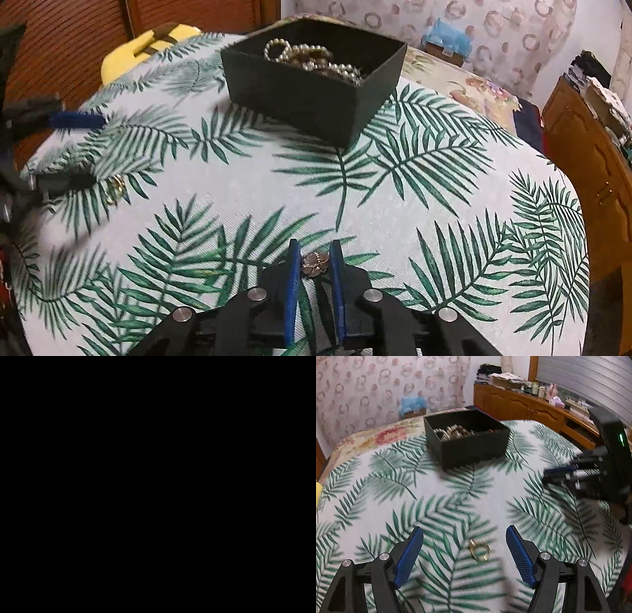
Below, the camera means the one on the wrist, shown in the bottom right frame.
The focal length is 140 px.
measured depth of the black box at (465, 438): 201 mm
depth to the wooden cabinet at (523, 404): 1334 mm
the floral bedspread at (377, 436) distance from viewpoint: 909 mm
